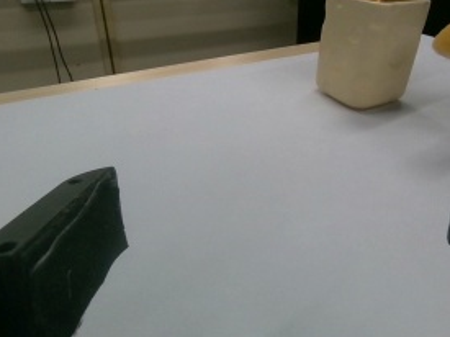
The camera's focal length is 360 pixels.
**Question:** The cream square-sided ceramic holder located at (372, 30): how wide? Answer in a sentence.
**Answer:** To grasp the cream square-sided ceramic holder located at (372, 30), the gripper must open about 97 millimetres.

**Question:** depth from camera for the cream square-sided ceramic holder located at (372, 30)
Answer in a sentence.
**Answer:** The distance between the camera and the cream square-sided ceramic holder located at (372, 30) comes out to 329 millimetres.

